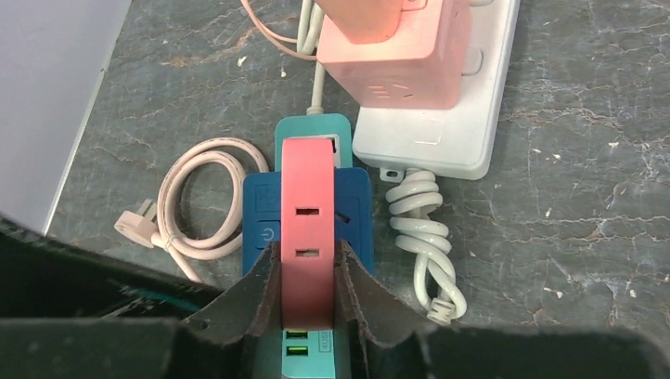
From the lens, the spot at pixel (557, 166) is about 22.8 centimetres away.
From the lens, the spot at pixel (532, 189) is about 23.1 centimetres away.
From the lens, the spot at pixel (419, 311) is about 23.6 centimetres away.
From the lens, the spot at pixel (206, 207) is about 32.6 centimetres away.
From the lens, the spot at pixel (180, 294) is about 14.2 centimetres away.
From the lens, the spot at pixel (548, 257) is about 22.1 centimetres away.
